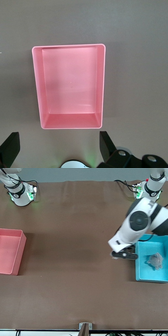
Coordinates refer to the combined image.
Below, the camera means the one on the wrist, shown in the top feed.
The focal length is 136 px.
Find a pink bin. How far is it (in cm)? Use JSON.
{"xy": [69, 80], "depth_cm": 57.7}
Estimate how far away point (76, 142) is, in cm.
67.9
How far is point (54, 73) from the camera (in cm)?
57.0
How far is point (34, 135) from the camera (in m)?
0.68
